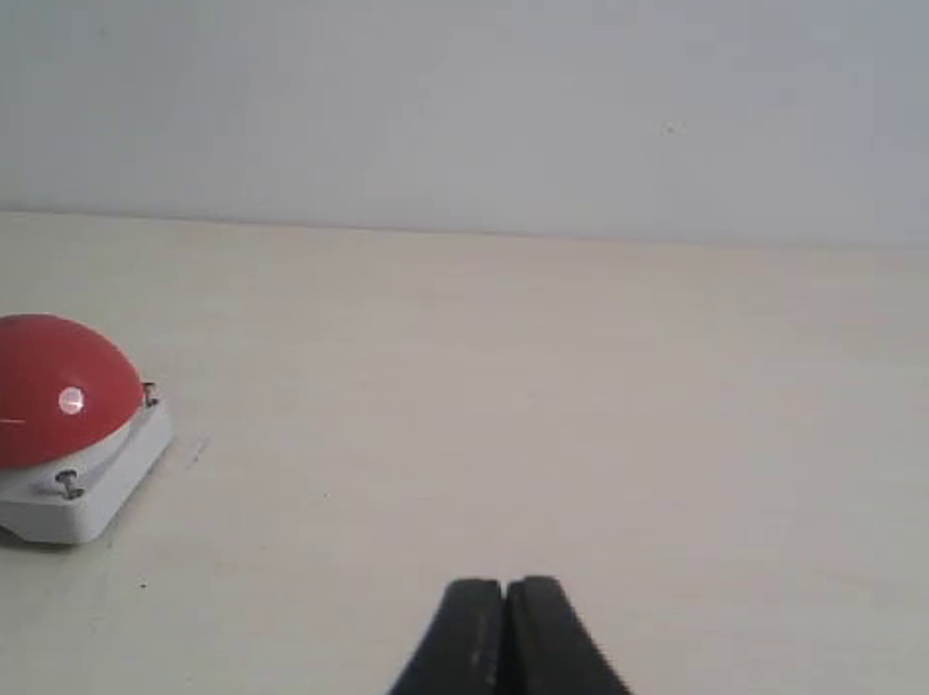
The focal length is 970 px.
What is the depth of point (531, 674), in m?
0.09
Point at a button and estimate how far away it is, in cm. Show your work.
Pixel: (16, 395)
Endpoints: (26, 540), (46, 315)
Apparent size = sqrt((46 - 26)^2 + (540 - 315)^2) = 226 px
Real size ≈ 9.4 cm
Depth = focal length * real size / apparent size = 970 * 9.4 / 226 = 40.3 cm
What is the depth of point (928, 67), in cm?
62.2
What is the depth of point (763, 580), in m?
0.40
